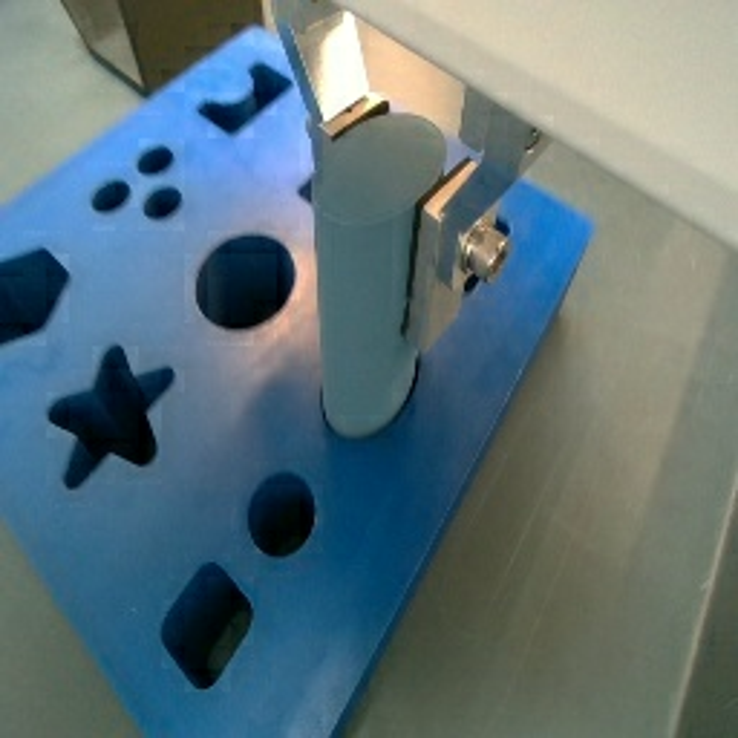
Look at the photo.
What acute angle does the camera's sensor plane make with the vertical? 55°.
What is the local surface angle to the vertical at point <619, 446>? 90°.
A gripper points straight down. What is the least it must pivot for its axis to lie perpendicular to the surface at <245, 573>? 0°.
